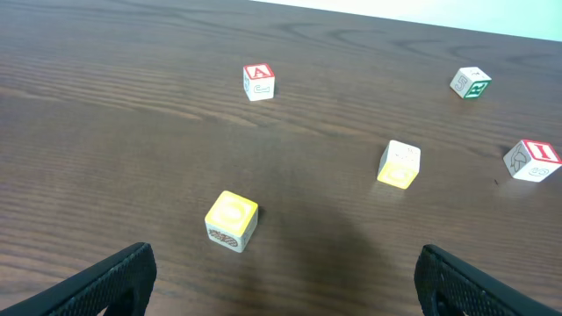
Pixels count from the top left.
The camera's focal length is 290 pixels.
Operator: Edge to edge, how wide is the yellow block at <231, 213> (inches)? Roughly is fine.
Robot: around 1 in
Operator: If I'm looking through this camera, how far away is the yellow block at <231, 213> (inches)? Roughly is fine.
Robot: around 8 in
